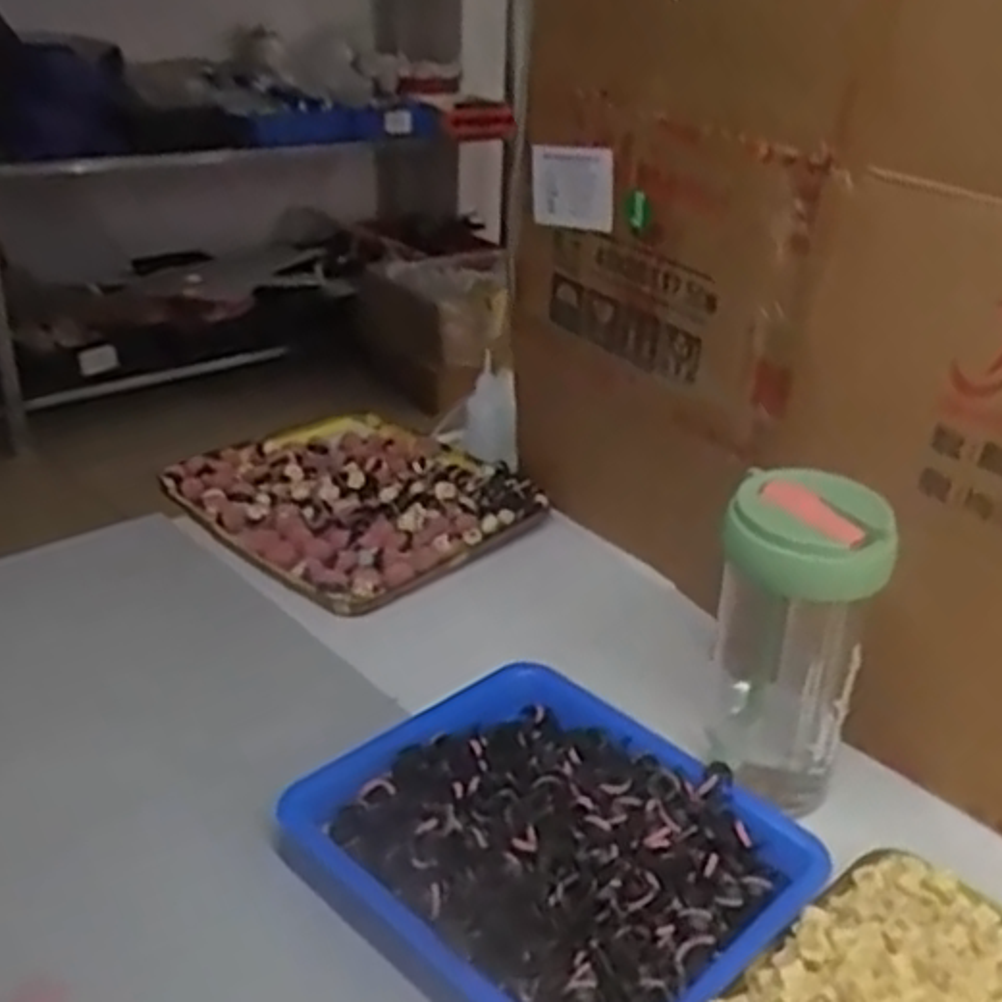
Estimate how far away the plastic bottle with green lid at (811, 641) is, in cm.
56.6
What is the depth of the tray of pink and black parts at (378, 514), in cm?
83.0
